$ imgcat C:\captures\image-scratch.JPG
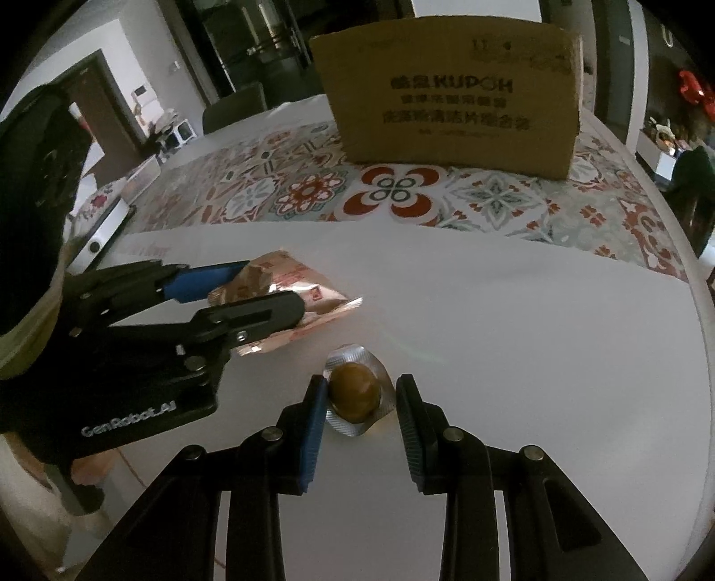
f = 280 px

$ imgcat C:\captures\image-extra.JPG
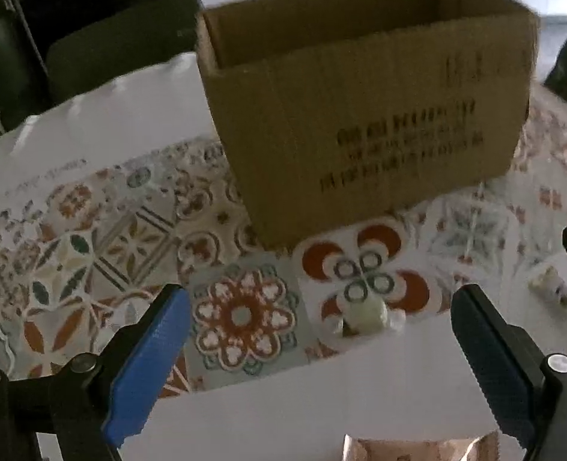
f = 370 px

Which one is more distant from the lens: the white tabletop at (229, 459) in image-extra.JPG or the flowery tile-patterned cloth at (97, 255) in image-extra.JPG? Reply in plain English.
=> I'd go with the flowery tile-patterned cloth.
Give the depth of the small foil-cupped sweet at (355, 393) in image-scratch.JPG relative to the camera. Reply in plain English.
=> 11.2 cm.
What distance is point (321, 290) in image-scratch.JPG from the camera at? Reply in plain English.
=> 13.5 cm.
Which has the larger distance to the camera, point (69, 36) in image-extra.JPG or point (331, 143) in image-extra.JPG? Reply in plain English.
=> That would be point (69, 36) in image-extra.JPG.
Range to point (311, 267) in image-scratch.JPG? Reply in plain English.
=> Approximately 19.7 cm.
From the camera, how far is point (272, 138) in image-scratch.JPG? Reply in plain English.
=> Close to 43.1 cm.
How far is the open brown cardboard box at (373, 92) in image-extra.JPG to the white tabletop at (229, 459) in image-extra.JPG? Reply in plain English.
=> About 23.6 cm, straight-line.
